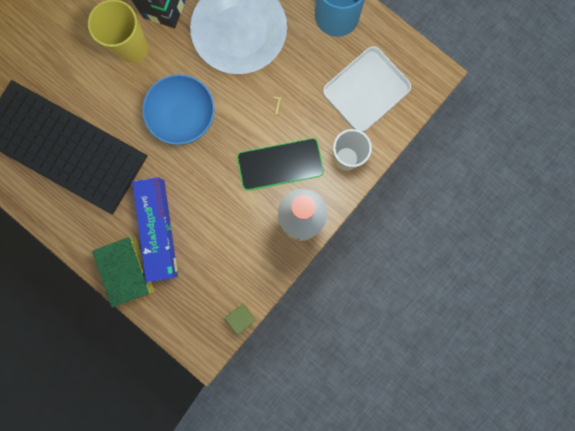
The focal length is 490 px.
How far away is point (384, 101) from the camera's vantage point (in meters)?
0.942

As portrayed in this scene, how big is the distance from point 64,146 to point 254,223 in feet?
1.271

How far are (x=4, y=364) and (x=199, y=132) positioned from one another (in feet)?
1.687

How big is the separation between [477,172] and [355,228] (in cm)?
45.7

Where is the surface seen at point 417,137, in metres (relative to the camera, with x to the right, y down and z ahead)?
(0.446, -0.269, 1.660)

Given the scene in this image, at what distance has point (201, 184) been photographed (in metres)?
0.940

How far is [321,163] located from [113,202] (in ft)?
1.303

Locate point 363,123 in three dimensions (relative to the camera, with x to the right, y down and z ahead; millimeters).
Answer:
(148, -177, 939)

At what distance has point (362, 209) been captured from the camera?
164.7 centimetres

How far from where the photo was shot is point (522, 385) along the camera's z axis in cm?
159.6

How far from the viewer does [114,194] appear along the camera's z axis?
36.40 inches

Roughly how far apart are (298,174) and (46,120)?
490 millimetres

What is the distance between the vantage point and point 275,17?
946mm

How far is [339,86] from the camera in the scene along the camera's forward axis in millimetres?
945

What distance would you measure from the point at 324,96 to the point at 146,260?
0.452 meters

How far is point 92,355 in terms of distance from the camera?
3.500 feet

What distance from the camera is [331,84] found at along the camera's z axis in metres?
0.946

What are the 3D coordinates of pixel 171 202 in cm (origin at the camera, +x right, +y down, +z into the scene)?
(-22.0, -2.4, 93.9)
